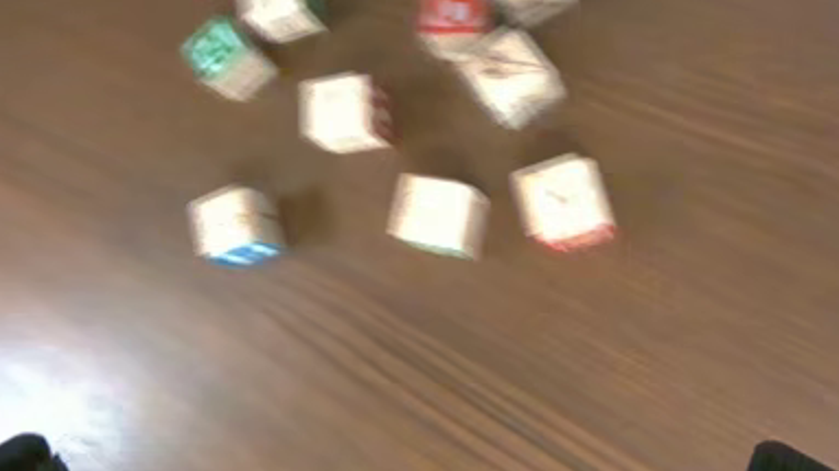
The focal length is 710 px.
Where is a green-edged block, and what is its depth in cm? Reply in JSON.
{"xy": [215, 44], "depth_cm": 39.3}
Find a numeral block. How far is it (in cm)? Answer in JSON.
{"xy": [561, 196], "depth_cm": 30.7}
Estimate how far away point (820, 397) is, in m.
0.284
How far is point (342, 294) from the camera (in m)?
0.367
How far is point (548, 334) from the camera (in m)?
0.326
